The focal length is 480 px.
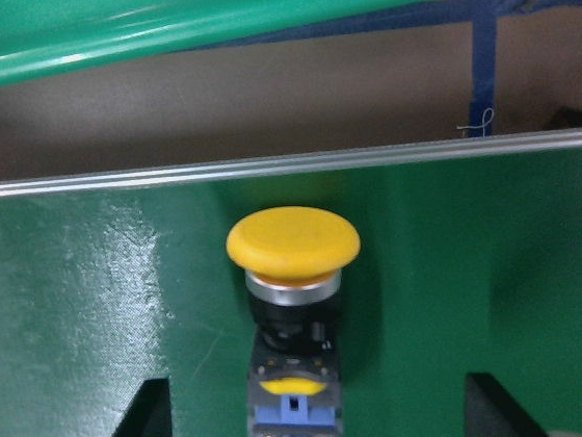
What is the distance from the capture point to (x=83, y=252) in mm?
170

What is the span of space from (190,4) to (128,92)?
50 millimetres

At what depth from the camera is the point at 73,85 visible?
21.8 centimetres

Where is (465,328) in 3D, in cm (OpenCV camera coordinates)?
(6.1, 3.9, 17.3)

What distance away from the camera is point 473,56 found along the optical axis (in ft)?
0.684

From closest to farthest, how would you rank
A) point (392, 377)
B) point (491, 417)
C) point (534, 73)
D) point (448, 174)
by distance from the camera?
point (491, 417), point (448, 174), point (392, 377), point (534, 73)

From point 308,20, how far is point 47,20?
0.381 feet

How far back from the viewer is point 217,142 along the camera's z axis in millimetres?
224

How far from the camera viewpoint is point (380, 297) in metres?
0.170

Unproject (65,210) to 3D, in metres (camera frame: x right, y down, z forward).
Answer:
(-0.078, -0.003, 0.165)

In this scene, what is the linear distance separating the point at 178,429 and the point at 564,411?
14.7 cm

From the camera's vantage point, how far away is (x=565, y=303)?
0.168 m

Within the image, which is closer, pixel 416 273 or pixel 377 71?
pixel 416 273

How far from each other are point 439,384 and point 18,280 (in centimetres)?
15.9

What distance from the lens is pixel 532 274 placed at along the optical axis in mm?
165

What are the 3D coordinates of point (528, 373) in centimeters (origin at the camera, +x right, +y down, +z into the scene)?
(8.6, 5.6, 17.7)

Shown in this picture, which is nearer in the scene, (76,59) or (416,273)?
(416,273)

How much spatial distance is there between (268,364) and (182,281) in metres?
0.043

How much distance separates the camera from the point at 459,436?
18.7 centimetres

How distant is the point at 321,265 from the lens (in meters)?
0.149

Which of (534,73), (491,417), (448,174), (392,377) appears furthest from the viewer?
(534,73)

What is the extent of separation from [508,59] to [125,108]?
171mm

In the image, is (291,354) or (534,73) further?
(534,73)
